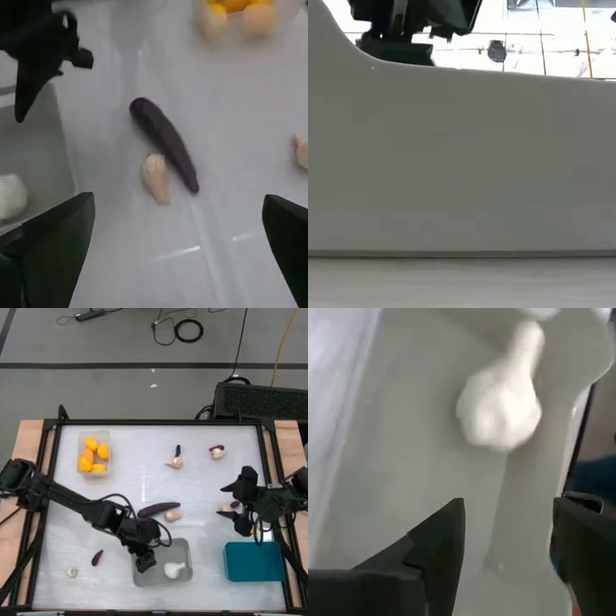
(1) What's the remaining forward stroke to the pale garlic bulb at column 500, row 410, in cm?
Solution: 8.3cm
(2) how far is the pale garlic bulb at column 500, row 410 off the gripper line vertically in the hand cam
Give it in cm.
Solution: 2.8cm up
